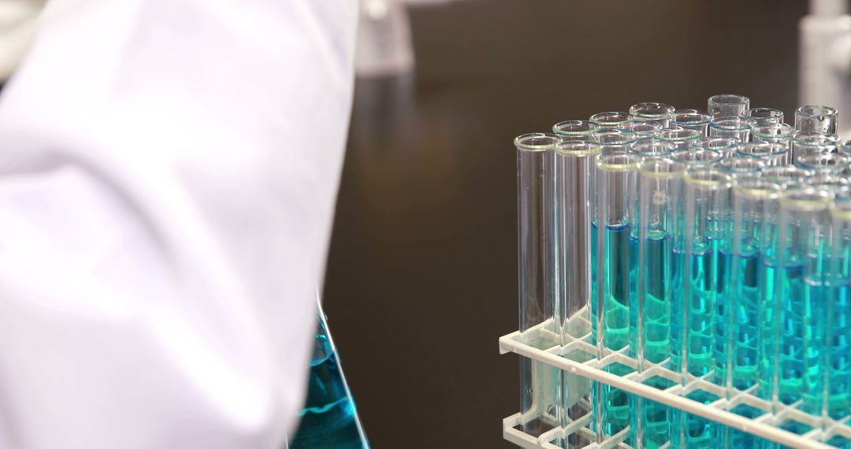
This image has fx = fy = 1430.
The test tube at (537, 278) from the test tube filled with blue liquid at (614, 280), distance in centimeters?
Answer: ~4.2 centimetres.
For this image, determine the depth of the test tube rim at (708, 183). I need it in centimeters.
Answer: ~53.7 centimetres.
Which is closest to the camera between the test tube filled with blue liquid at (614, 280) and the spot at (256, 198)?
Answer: The spot at (256, 198).
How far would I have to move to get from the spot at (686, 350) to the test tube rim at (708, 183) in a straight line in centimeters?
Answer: ~6.8 centimetres.
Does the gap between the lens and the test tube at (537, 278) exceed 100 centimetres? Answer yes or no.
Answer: No.
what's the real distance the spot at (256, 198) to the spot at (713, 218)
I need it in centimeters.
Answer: ~22.3 centimetres.
